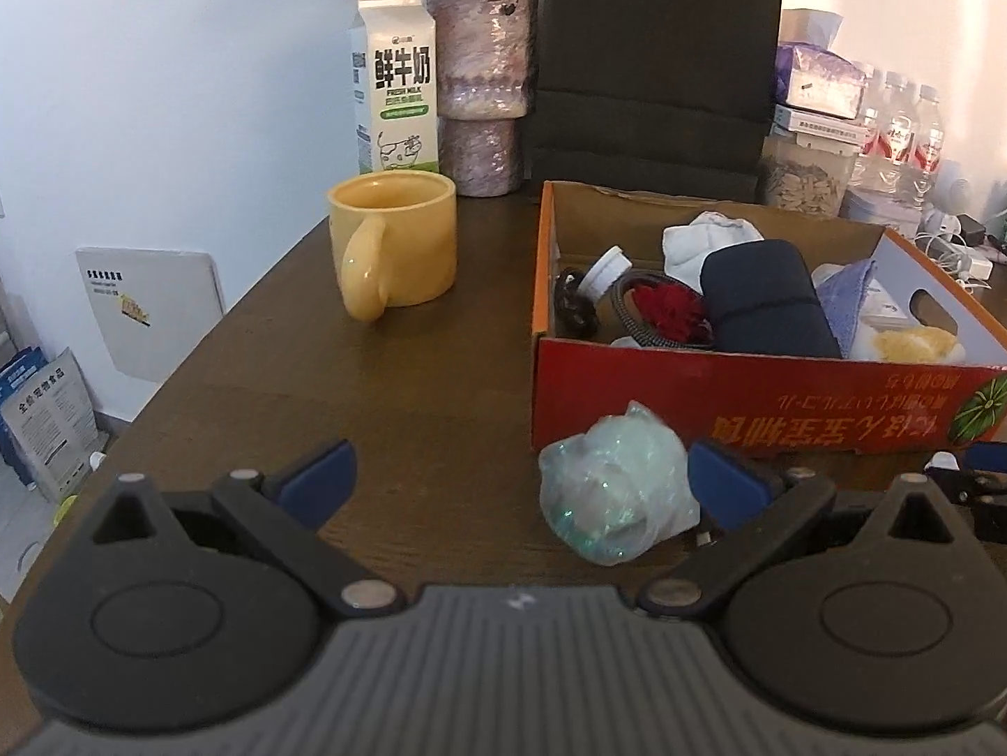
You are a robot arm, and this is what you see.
To get to the yellow ceramic mug, must the black paper bag @ 660,26 move right or left in the picture? Answer: Left.
in the image, relative to the cardboard box @ 761,404, is the milk carton @ 393,29 left or right? Answer: Left.
Moving the milk carton @ 393,29 so it sits at the cardboard box @ 761,404: farther from the camera, or closer to the camera? Answer: Closer.
Is the yellow ceramic mug narrow enough for gripper fingers that max out at 20cm? (Y/N) Answer: Y.
Camera-relative depth: does the black paper bag @ 660,26 move closer or farther to get to the cardboard box @ 761,404? Answer: Closer.
If the yellow ceramic mug were pushed to the cardboard box @ 761,404, would it move closer to the viewer or farther from the viewer? Answer: Closer.
